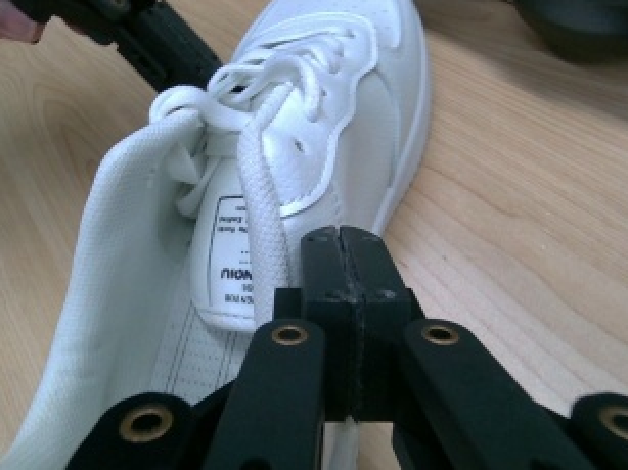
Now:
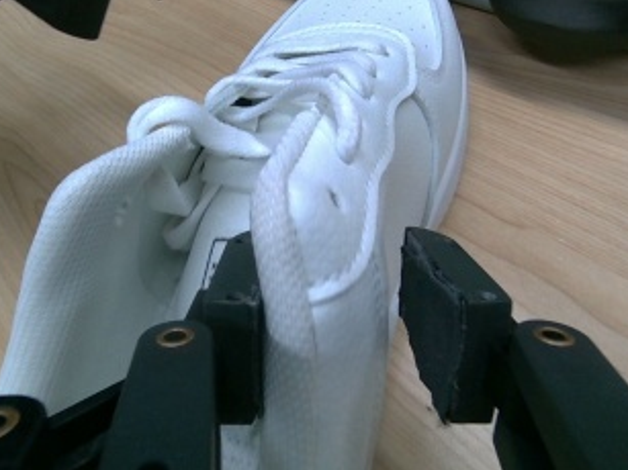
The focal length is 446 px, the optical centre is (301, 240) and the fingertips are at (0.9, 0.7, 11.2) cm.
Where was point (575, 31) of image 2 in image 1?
[585, 33]
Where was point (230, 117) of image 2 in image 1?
[228, 101]
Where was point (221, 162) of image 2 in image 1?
[221, 138]
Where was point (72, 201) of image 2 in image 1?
[117, 166]
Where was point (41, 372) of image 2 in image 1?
[90, 307]
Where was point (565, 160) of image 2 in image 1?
[564, 156]
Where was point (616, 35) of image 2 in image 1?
[625, 39]
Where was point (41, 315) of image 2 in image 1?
[95, 257]
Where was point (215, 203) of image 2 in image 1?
[217, 172]
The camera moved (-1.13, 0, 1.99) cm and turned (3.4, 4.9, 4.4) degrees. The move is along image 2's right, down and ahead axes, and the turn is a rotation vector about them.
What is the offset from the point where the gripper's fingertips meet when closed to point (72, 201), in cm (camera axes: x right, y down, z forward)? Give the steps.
Same point in image 1: (117, 166)
Lens distortion: small
Corrected for the turn = (117, 166) rotated by (-3.4, -4.9, -4.4) degrees = (68, 207)
Disparity in y = 207 − 201 = 6 px, too small to triangulate
Depth ≈ 8.1 cm
Right of the camera = (x − centre x) × depth / focal length = (72 − 301) × 8.1 / 446 = -4.2 cm
Down from the camera = (y − centre y) × depth / focal length = (201 − 240) × 8.1 / 446 = -0.7 cm
Offset = (right, down, depth) − fingertips = (-4.2, -0.7, 8.1) − (0.9, 0.7, 11.2) = (-5.1, -1.4, -3.1) cm
If I closed now, would that point be between the fingertips? no
